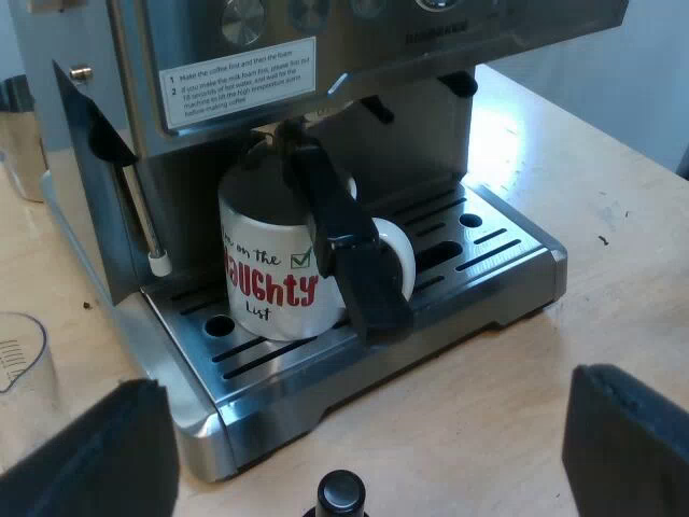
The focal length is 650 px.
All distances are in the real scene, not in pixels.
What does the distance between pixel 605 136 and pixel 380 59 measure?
1.748 ft

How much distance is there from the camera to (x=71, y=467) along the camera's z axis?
0.09 metres

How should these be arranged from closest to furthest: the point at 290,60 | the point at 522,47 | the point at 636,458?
the point at 636,458
the point at 290,60
the point at 522,47

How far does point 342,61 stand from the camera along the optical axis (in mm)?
287

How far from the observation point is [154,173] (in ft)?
1.26

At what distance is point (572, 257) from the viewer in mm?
587

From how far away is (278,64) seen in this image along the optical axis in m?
0.27

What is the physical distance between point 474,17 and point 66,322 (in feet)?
1.18

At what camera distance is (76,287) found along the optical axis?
51.6 cm

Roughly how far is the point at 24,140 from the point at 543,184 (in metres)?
0.49

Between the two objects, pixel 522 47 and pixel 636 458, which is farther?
pixel 522 47

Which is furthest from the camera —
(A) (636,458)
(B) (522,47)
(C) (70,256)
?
(C) (70,256)

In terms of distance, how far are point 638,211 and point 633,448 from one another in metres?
0.61

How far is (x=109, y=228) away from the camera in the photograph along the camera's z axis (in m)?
0.41

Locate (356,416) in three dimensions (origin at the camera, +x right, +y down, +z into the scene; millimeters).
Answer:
(3, 96, 445)

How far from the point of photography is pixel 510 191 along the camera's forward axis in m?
0.66

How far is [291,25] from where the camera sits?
26.3 centimetres

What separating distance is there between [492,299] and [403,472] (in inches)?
5.51

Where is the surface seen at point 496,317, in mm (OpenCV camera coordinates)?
(107, 31, 487)

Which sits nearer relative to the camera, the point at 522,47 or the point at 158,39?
the point at 158,39

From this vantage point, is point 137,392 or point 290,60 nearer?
point 137,392

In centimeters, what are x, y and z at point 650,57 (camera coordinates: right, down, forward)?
(59.2, -43.3, 131.0)

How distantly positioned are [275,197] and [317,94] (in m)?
0.09
